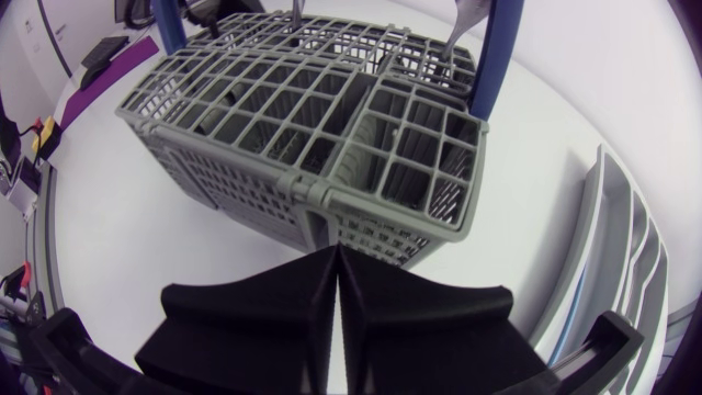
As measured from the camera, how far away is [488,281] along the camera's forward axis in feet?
0.580

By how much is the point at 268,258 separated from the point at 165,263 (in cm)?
10.3

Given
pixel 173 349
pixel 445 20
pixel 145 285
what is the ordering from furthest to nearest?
pixel 445 20, pixel 145 285, pixel 173 349

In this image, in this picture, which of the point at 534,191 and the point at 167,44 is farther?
the point at 534,191

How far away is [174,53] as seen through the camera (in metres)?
0.148

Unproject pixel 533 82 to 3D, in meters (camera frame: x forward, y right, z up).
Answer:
(0.357, 0.385, 0.204)

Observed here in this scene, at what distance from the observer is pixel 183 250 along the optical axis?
0.611 feet

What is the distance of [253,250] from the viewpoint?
0.625ft

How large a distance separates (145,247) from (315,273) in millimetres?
221

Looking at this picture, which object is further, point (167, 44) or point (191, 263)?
point (191, 263)

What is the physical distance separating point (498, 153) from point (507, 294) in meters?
0.269

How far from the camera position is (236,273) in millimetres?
180

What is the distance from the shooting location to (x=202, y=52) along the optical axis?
0.146 meters

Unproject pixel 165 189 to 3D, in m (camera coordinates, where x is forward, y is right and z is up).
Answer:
(0.219, -0.188, -0.005)

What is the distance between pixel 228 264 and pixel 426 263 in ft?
0.528

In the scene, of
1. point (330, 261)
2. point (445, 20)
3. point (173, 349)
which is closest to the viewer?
point (173, 349)

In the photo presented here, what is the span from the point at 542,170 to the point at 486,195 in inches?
4.53

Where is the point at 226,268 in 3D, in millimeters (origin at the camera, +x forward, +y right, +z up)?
(181, -94, -68)

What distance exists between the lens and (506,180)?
232 millimetres

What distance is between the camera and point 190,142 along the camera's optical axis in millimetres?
102

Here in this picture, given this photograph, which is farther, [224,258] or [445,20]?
[445,20]

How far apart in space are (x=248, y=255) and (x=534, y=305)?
0.263m

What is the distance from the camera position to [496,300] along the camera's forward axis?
3.7 cm
